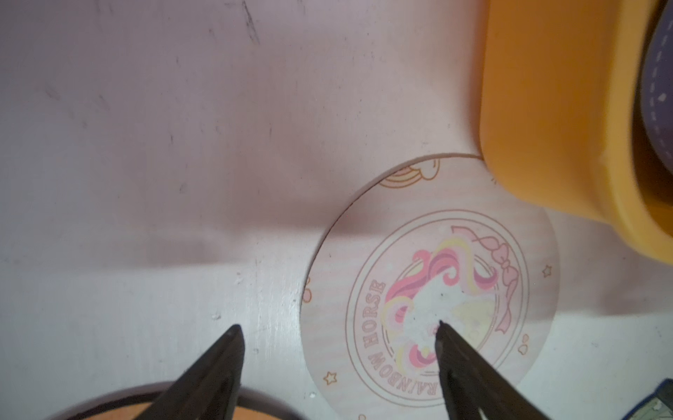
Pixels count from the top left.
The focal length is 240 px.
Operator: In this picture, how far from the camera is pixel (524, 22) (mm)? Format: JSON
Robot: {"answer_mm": 96}
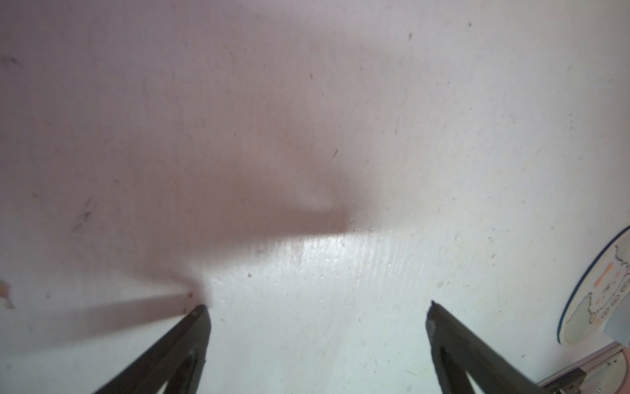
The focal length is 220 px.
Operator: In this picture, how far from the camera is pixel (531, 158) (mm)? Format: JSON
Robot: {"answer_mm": 154}
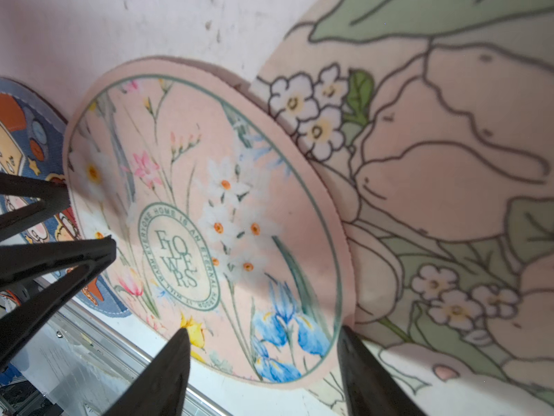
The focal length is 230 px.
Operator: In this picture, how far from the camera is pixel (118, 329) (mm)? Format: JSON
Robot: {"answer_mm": 215}
